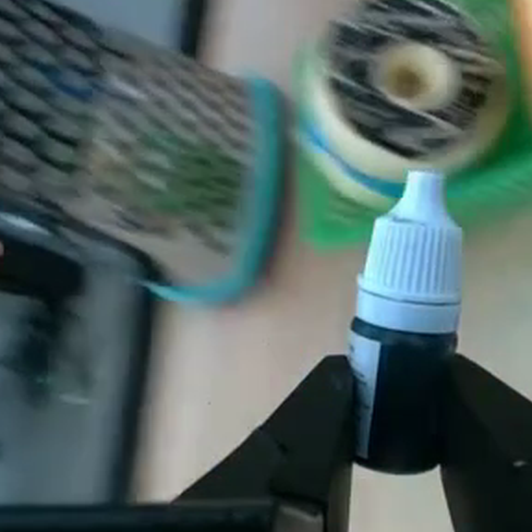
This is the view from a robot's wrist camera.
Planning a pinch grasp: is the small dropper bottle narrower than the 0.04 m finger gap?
yes
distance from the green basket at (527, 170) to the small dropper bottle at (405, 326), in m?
0.138 m
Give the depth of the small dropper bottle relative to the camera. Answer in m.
0.092 m
